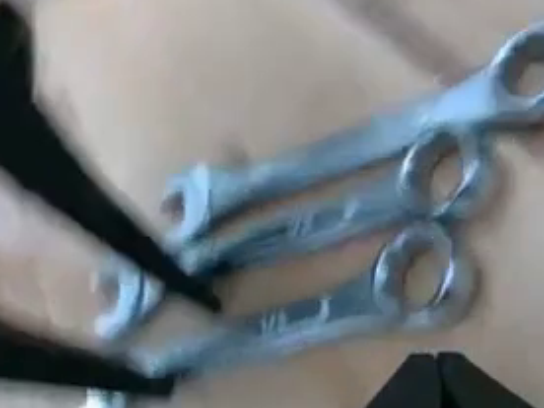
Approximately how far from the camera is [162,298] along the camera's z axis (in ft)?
0.562

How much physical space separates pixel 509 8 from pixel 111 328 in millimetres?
132

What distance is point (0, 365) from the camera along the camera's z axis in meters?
0.161

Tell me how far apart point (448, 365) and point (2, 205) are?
0.655 feet

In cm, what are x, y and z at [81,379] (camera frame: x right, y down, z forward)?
(-4.7, 4.5, 16.6)

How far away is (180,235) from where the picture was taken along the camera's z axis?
0.170m

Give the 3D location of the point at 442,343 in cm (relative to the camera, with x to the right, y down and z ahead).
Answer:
(3.2, 2.6, 11.5)

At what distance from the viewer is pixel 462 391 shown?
0.082 m

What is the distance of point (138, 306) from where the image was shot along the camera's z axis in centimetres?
17.8

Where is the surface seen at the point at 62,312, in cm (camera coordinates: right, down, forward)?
(-6.3, 3.3, 20.3)

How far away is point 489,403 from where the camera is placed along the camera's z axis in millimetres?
77

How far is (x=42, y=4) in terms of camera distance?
0.913 feet

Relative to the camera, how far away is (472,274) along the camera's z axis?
0.377 ft

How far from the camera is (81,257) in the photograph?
0.677 ft
